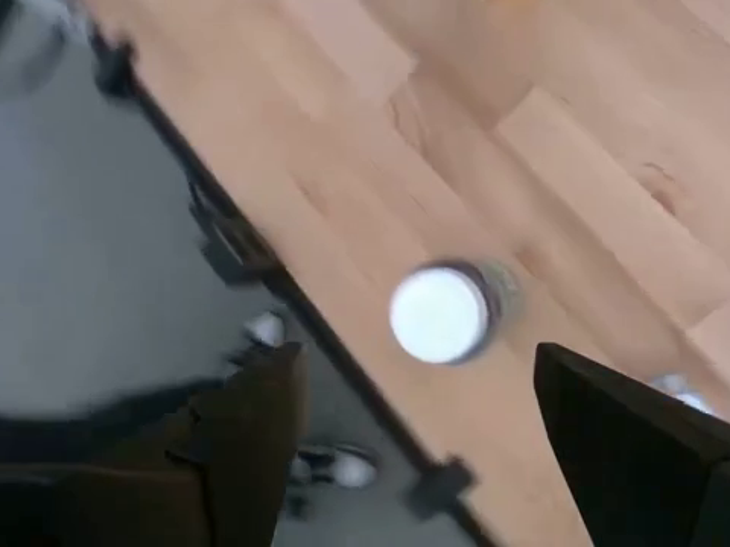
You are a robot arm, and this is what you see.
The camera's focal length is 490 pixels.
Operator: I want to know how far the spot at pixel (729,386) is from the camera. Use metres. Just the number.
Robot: 0.303
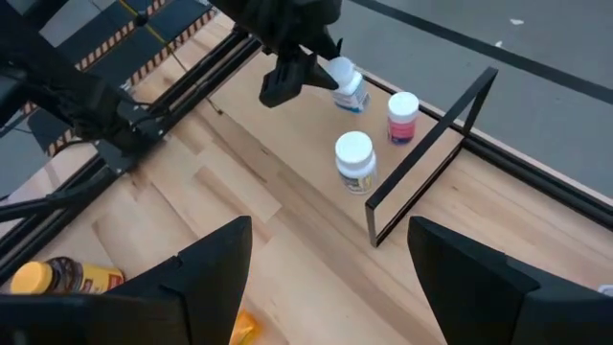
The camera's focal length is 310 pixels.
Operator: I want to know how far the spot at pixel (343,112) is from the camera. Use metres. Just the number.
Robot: 0.508
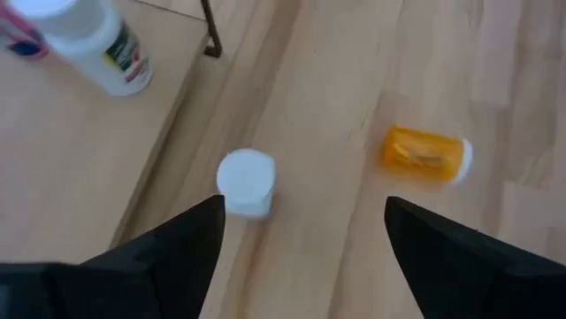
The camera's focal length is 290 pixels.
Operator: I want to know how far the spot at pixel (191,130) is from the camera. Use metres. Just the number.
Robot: 0.292
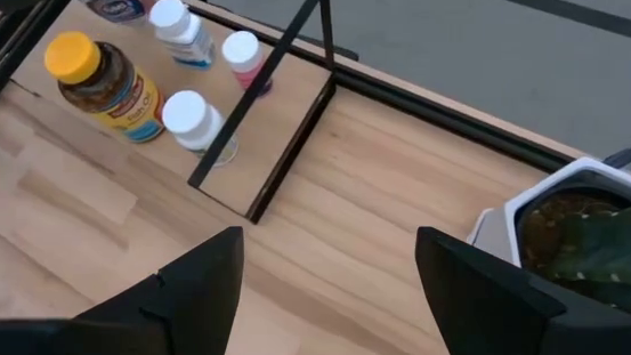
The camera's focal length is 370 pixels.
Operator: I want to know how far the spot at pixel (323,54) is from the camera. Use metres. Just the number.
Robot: 0.484
